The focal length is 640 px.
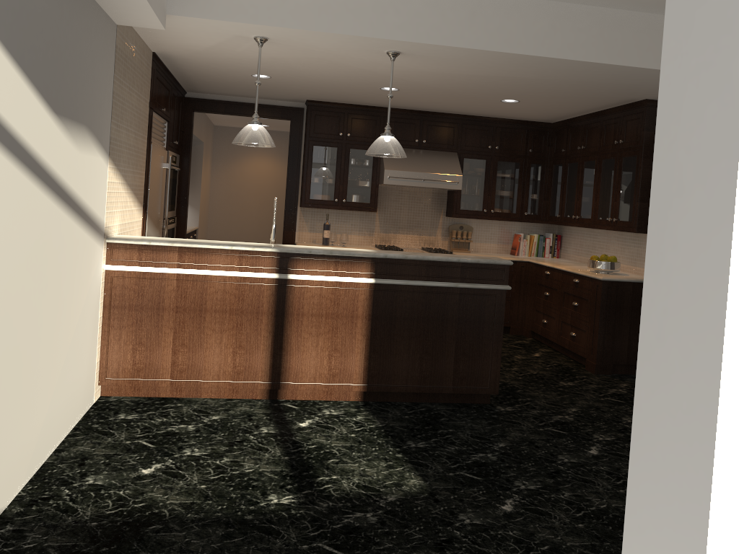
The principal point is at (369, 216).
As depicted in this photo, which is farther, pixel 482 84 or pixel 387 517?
pixel 482 84

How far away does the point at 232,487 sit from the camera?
314cm

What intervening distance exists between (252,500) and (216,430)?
94 cm

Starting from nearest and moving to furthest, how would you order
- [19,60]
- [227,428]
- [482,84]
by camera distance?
[19,60], [227,428], [482,84]

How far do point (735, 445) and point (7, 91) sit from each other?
8.83 feet

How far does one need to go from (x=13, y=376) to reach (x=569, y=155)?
244 inches

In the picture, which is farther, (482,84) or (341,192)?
(341,192)

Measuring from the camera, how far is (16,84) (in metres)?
2.60

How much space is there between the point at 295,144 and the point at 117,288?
12.3 feet

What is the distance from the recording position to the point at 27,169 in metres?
2.78

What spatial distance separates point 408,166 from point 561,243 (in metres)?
2.31

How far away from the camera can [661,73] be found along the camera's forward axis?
2.74ft

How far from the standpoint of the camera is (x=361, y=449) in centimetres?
374

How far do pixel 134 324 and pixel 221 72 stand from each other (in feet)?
9.08

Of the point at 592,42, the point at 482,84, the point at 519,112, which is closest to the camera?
the point at 592,42

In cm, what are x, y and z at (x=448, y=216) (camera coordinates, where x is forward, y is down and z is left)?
(791, 0, -98)

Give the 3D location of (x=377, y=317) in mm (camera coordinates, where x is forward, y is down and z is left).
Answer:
(4572, 720, -60)

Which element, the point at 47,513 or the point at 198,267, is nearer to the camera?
the point at 47,513

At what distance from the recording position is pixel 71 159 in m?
3.40

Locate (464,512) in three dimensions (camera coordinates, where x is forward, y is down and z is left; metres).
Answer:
(3.05, 1.42, -0.45)

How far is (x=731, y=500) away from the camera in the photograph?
2.31 feet

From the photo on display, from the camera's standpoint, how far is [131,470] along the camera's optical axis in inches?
128

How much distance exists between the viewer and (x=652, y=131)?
19.6 feet
